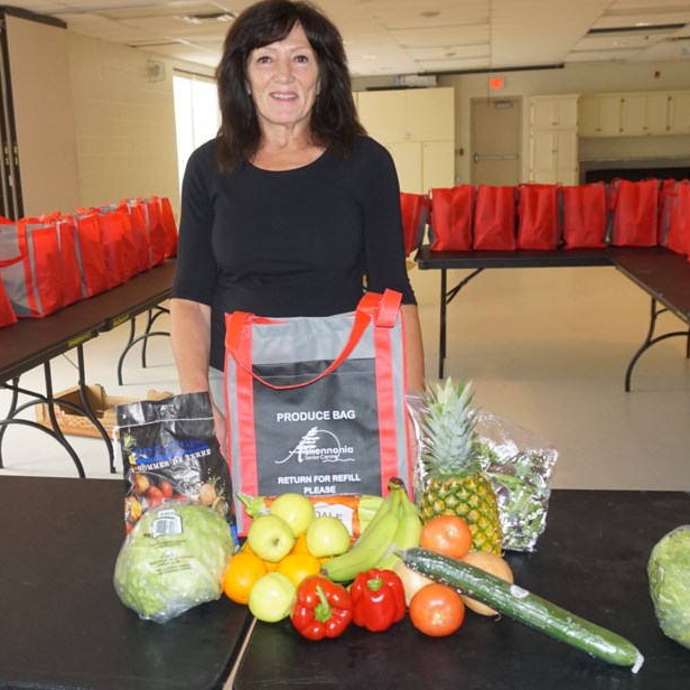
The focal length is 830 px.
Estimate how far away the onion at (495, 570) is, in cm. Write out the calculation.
Edge pixels: (487, 552), (487, 616)
True size ≈ 8.9 cm
Size in pixels = 616 - 552 = 64 px
Distance from the camera = focal length × true size / size in pixels = 830 × 8.9 / 64 = 115.4 cm
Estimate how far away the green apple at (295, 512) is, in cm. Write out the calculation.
Edge pixels: (274, 499), (307, 529)
True size ≈ 6.6 cm
Size in pixels = √((307 - 274)² + (529 - 499)²) = 45 px
Distance from the camera = focal length × true size / size in pixels = 830 × 6.6 / 45 = 121.7 cm
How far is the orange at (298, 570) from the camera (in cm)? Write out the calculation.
Edge pixels: (290, 553), (316, 575)
True size ≈ 4.7 cm
Size in pixels = √((316 - 290)² + (575 - 553)²) = 34 px
Distance from the camera = focal length × true size / size in pixels = 830 × 4.7 / 34 = 114.7 cm
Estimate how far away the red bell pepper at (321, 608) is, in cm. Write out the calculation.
Edge pixels: (321, 576), (321, 641)
True size ≈ 8.3 cm
Size in pixels = 641 - 576 = 65 px
Distance from the camera = focal length × true size / size in pixels = 830 × 8.3 / 65 = 106.0 cm
